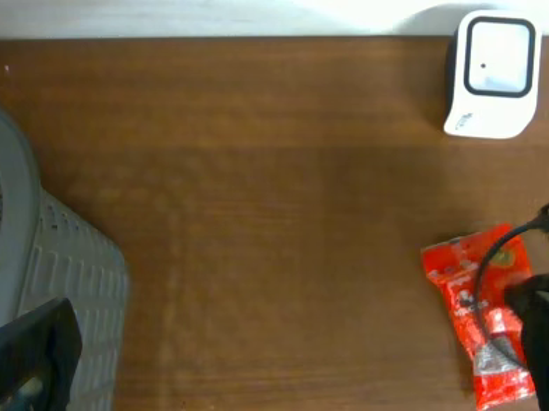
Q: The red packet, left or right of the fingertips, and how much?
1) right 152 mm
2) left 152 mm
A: 1)
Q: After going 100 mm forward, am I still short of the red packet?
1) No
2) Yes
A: 2)
